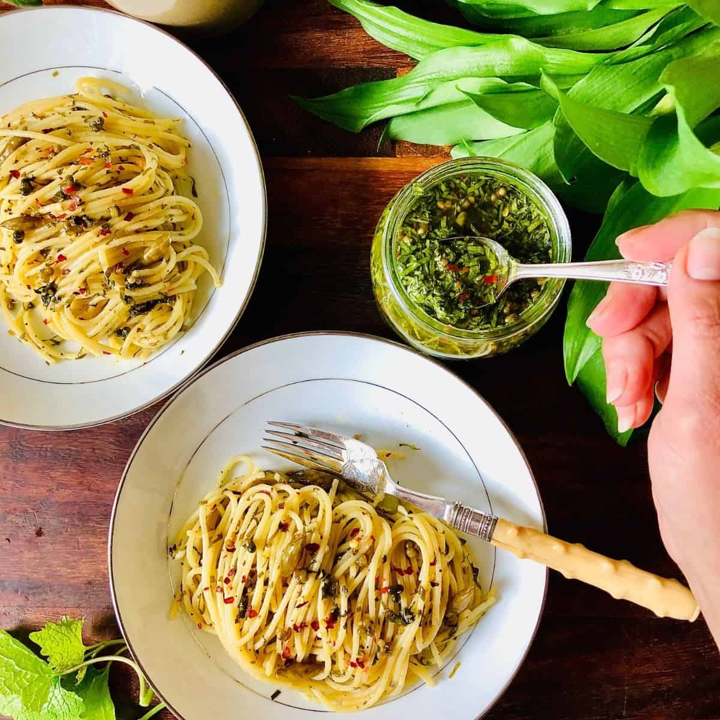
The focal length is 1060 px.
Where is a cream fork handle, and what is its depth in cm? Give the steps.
Position in the image: (598, 571)
Edge pixels: (494, 529), (699, 611)
Size in the image = √((699 − 494)² + (611 − 529)²) = 221 px
Real size ≈ 9.2 cm
Depth = focal length × real size / size in the image = 1060 × 9.2 / 221 = 44.1 cm
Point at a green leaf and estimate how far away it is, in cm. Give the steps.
Position in the image: (443, 71)
Edge pixels: (305, 108), (605, 56)
Size in the image = √((605 − 305)² + (108 − 56)²) = 304 px
Real size ≈ 13.1 cm
Depth = focal length × real size / size in the image = 1060 × 13.1 / 304 = 45.7 cm
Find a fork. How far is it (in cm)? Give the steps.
Position in the image: (479, 522)
Edge pixels: (266, 428), (698, 612)
Size in the image = √((698 − 266)² + (612 − 428)²) = 470 px
Real size ≈ 19.9 cm
Depth = focal length × real size / size in the image = 1060 × 19.9 / 470 = 44.9 cm
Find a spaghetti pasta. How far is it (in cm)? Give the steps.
Position in the image: (324, 585)
Edge pixels: (175, 539), (463, 631)
Size in the image = √((463 − 175)² + (631 − 539)²) = 302 px
Real size ≈ 13.5 cm
Depth = focal length × real size / size in the image = 1060 × 13.5 / 302 = 47.4 cm
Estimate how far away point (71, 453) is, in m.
0.51
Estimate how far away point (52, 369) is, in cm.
48.7
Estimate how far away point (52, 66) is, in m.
0.48
